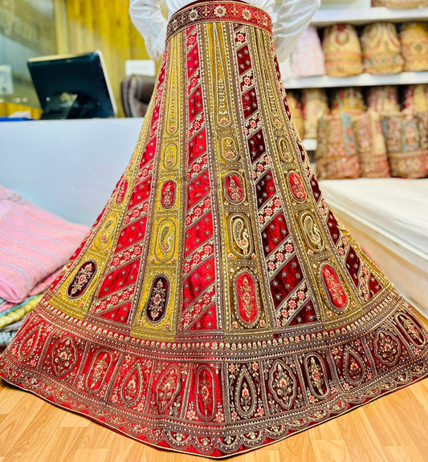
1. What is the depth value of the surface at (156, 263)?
2.23m
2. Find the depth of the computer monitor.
3.50m
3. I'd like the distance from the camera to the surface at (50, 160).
3.42m
